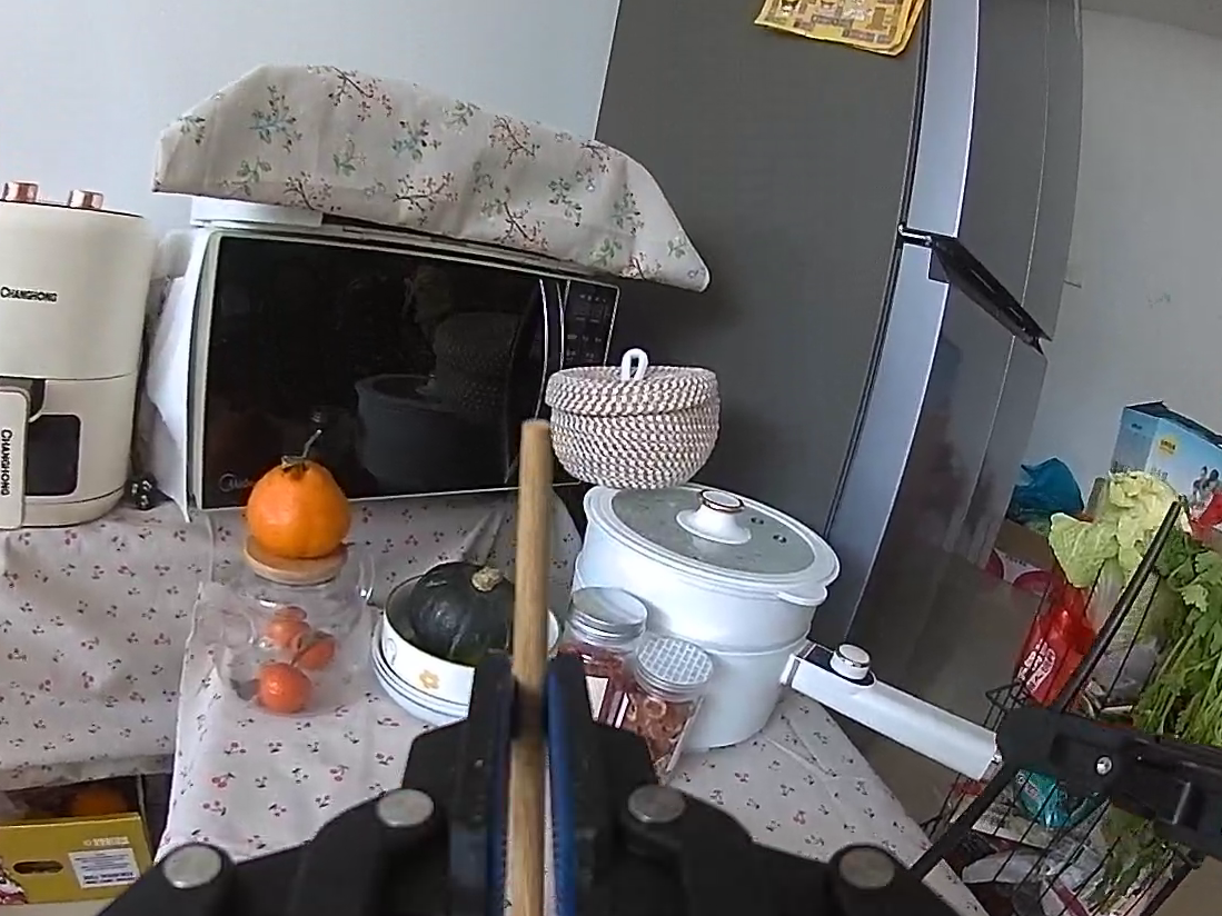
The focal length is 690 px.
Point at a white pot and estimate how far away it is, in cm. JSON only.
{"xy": [733, 576], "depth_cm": 49.4}
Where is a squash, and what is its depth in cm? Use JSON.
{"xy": [460, 606], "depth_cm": 54.2}
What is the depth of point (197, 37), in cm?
62.5
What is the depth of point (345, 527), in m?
0.507
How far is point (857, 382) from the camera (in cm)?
70.7
